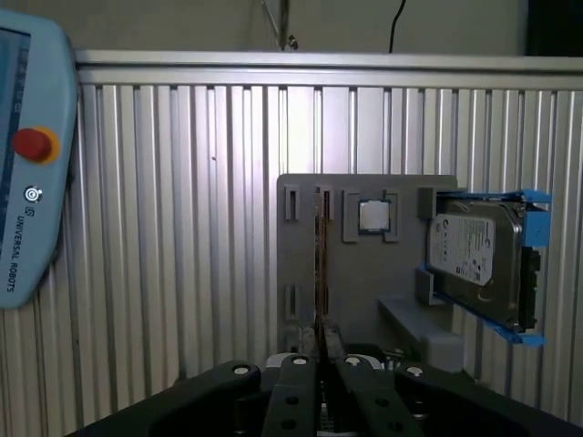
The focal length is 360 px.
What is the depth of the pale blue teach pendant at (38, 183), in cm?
36.0
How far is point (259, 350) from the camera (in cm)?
41.8
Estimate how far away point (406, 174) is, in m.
0.41
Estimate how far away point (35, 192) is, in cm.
35.7
